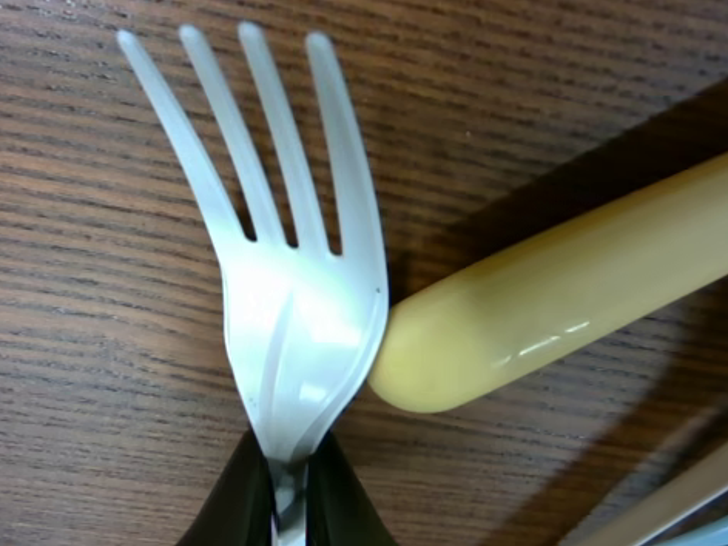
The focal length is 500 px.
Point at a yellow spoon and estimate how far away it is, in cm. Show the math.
Pixel: (562, 289)
Opposite edges: (562, 224), (612, 330)
Apparent size = sqrt((612 - 562)^2 + (330 - 224)^2) = 117 px
True size ≈ 1.8 cm
Depth = focal length * true size / apparent size = 500 * 1.8 / 117 = 7.7 cm
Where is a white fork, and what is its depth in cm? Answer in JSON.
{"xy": [304, 295], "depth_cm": 8.0}
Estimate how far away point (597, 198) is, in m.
0.08
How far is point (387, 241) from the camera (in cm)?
8.0
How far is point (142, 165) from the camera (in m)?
0.08
